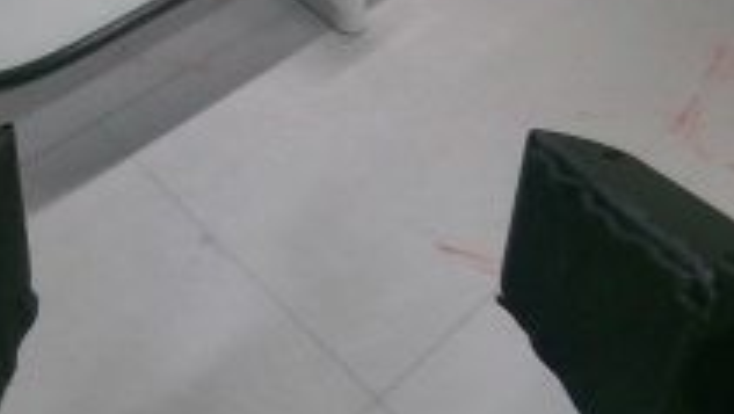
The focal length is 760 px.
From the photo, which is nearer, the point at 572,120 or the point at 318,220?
the point at 318,220

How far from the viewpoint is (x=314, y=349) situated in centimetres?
15.4

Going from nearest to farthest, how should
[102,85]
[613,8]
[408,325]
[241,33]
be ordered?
[408,325] → [102,85] → [241,33] → [613,8]

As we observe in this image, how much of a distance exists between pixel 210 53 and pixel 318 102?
32 mm

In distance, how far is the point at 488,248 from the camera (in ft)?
0.587

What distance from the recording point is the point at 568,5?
23.9cm

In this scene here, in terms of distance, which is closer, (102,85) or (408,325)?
(408,325)

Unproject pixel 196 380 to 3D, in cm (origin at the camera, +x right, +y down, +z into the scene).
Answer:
(-3.4, 3.4, 14.4)

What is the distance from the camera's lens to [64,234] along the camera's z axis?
0.515 feet

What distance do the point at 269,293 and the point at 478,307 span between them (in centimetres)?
4.5

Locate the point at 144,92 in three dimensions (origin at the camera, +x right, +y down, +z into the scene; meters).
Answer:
(-0.056, -0.029, 0.186)

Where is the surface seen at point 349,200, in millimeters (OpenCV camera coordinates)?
(-5, -1, 179)

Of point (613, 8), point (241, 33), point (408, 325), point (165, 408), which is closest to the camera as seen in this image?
point (165, 408)

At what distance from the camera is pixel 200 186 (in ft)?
0.565

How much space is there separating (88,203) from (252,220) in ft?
0.122

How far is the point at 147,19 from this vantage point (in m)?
0.160

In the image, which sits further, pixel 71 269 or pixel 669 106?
pixel 669 106

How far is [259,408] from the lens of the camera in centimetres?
14.4

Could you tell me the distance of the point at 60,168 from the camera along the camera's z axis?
0.167 metres

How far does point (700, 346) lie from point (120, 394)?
100 mm

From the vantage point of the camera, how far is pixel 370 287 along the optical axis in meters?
0.166

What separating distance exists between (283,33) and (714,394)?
151mm
